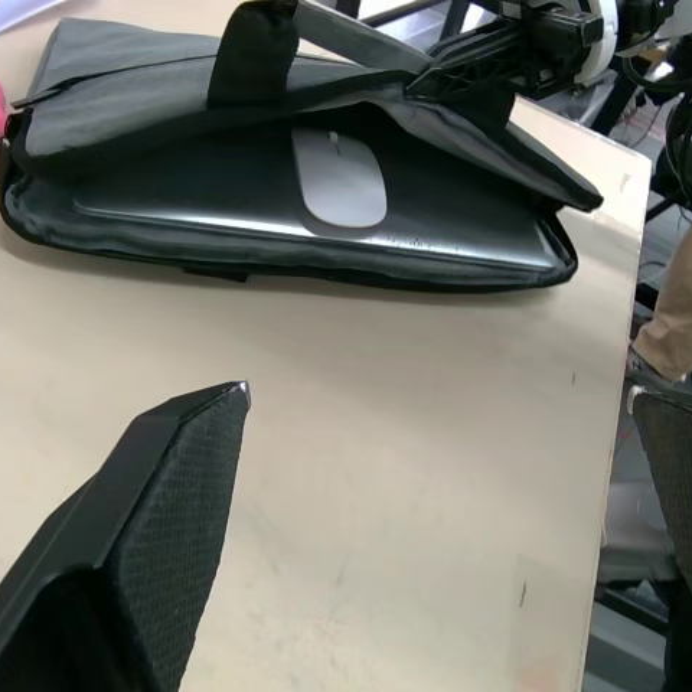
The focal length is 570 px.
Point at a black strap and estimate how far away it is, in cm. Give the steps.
Pixel: (257, 51)
Edge pixels: (218, 53), (294, 53)
Span in pixels = 294 - 218 = 76 px
Actual span ~ 3.7 cm
Distance from the camera = focal length * actual span / span in pixels = 570 * 3.7 / 76 = 27.8 cm
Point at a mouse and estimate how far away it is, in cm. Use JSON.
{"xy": [343, 191], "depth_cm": 34.8}
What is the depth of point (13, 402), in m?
0.242
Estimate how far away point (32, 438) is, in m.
0.234
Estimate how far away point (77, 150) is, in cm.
28.0
